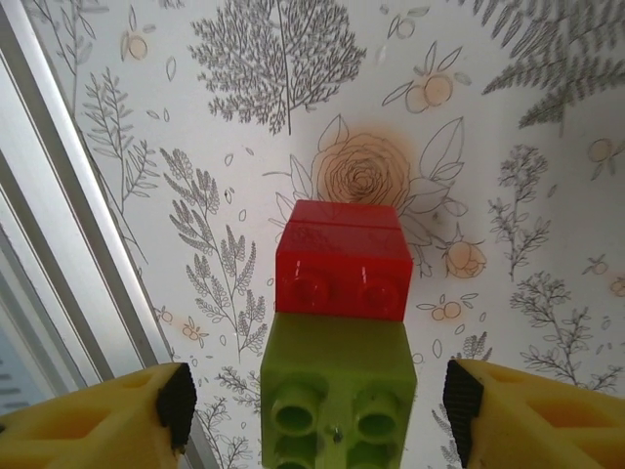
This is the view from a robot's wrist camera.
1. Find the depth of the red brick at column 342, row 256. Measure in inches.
Looking through the camera, the red brick at column 342, row 256 is about 3.5 in away.
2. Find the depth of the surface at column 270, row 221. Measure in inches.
Looking through the camera, the surface at column 270, row 221 is about 6.6 in away.
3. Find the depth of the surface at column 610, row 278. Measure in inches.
Looking through the camera, the surface at column 610, row 278 is about 6.5 in away.
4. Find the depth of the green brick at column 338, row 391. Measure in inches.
Looking through the camera, the green brick at column 338, row 391 is about 3.2 in away.
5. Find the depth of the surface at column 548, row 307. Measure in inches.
Looking through the camera, the surface at column 548, row 307 is about 6.8 in away.
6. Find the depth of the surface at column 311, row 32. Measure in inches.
Looking through the camera, the surface at column 311, row 32 is about 5.4 in away.
